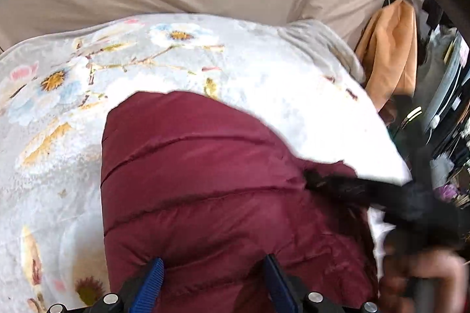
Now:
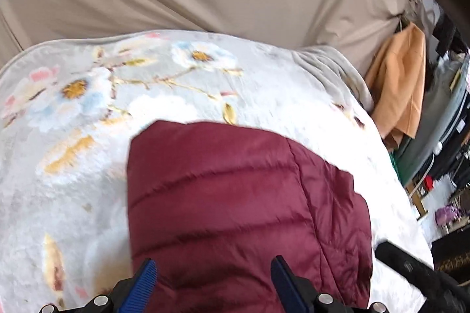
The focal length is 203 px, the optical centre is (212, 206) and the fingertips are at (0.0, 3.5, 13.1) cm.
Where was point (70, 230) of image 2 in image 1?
[46, 220]
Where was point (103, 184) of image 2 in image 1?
[78, 168]
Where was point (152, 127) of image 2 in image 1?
[131, 99]
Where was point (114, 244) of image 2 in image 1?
[89, 228]
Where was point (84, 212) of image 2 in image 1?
[59, 199]
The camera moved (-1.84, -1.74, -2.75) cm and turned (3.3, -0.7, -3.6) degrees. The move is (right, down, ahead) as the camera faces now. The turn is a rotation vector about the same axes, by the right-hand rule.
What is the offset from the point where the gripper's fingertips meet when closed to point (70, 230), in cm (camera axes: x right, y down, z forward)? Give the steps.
Same point in image 1: (46, 220)
Lens distortion: too large to triangulate
Depth by eye ≈ 22.1 cm
Right of the camera ≈ -18.9 cm
Down from the camera ≈ 3.2 cm
From the fingertips = (right, down, depth) - fingertips = (-18.9, 3.2, 22.1) - (0.0, 3.5, 13.1) = (-18.9, -0.3, 9.0) cm
If I closed now, would that point be between the fingertips? no
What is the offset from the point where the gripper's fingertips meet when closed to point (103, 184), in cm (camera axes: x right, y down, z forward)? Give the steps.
Same point in image 1: (78, 168)
Lens distortion: too large to triangulate
Depth by eye ≈ 25.8 cm
Right of the camera ≈ -15.5 cm
Down from the camera ≈ -3.1 cm
From the fingertips = (right, down, depth) - fingertips = (-15.5, -3.1, 25.8) - (0.0, 3.5, 13.1) = (-15.5, -6.6, 12.7) cm
If I closed now, would that point be between the fingertips? no
